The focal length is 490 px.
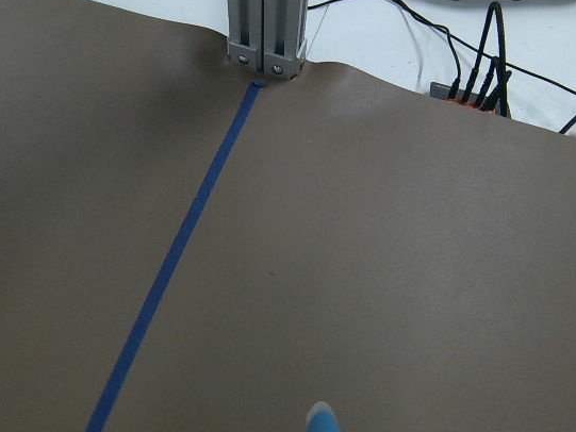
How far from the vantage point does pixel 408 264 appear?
0.376 m

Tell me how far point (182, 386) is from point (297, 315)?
0.299 feet

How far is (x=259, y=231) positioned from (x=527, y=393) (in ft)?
0.723

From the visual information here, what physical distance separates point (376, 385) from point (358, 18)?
488 mm

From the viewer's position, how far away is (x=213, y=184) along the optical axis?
40.0cm

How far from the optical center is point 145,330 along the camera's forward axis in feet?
1.122

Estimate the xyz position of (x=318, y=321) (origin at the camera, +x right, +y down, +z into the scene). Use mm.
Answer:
(22, 76, 351)

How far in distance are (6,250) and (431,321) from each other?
1.036ft

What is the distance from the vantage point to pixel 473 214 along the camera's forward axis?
39.9 cm

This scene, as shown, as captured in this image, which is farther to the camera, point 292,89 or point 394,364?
point 292,89

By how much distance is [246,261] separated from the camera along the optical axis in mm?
370

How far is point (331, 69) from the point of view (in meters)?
0.463

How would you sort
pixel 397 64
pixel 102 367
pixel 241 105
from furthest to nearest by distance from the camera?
pixel 397 64 → pixel 241 105 → pixel 102 367

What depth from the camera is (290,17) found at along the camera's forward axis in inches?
15.79

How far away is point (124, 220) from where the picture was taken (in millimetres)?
380

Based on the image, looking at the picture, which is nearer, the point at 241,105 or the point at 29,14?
the point at 241,105

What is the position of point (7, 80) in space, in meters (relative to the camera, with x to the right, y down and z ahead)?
(-0.251, -0.122, 0.437)

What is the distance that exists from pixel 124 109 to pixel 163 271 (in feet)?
0.525

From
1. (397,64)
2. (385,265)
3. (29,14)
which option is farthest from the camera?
(397,64)

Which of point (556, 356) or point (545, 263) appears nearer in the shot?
point (556, 356)

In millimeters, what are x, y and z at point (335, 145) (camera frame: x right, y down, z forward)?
(41, -61, 424)

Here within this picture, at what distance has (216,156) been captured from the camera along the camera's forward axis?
41.2cm

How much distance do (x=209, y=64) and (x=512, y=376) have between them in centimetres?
36.1
